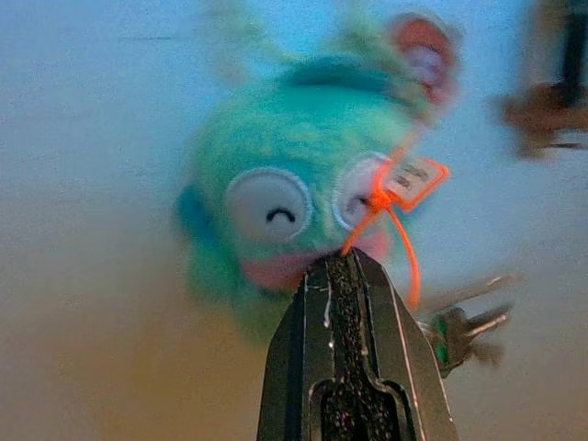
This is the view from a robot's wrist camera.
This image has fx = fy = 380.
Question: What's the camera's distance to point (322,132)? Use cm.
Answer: about 9.0 cm

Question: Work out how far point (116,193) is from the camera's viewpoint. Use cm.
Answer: about 11.9 cm

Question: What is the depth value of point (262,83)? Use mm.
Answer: about 107 mm

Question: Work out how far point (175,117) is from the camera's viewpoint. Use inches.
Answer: about 4.3 in

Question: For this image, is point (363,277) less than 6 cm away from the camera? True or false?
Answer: false

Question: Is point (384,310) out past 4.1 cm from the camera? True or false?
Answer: true

